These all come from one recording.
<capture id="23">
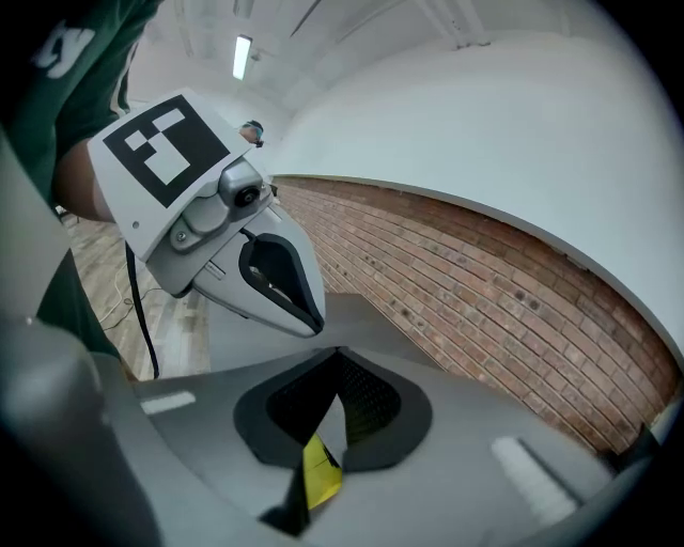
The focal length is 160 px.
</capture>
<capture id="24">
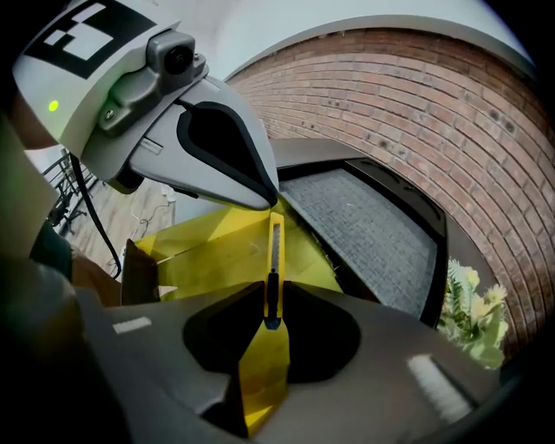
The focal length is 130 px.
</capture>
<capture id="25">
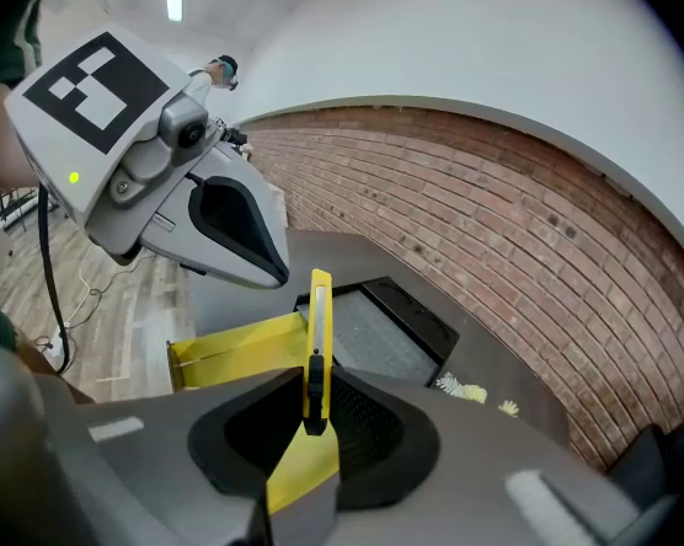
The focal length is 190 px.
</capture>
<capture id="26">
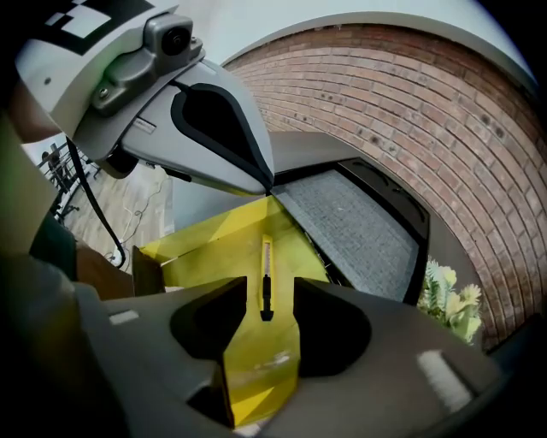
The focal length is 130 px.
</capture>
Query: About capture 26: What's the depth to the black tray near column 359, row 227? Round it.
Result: Around 0.14m
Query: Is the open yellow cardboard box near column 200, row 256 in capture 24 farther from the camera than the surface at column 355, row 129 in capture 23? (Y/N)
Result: N
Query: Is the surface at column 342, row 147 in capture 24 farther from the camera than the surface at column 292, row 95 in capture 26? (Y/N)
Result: N
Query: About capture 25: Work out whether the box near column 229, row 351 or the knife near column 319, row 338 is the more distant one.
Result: The box
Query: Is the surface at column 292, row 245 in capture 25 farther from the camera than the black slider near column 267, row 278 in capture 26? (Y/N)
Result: Y
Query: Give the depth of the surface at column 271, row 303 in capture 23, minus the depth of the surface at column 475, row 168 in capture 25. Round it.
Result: -0.48m
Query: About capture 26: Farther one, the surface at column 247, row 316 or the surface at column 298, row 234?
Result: The surface at column 298, row 234
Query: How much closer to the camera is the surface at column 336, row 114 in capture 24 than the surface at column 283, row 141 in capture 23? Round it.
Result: 2.21m
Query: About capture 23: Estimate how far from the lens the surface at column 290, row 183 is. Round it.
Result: Around 2.39m
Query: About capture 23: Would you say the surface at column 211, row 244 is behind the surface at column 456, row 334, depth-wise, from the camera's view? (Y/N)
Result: N
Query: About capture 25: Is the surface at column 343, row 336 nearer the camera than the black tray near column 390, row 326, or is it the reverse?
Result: The surface at column 343, row 336
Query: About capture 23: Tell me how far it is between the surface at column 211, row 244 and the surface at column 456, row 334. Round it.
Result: Around 0.86m
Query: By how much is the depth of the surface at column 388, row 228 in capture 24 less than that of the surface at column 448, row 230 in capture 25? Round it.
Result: 0.60m
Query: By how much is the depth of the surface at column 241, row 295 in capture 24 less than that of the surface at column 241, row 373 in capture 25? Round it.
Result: 0.13m
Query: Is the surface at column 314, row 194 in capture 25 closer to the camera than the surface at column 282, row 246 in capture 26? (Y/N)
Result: N
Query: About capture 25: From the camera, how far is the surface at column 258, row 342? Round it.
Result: Around 0.26m
